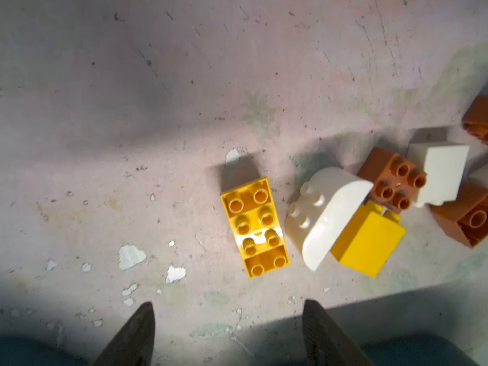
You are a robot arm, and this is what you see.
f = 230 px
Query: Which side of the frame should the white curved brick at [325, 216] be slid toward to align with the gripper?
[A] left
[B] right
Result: A
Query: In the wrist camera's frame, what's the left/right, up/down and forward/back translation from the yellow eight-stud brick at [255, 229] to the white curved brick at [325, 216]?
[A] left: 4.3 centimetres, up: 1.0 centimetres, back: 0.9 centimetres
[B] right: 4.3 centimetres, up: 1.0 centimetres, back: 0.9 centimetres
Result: B
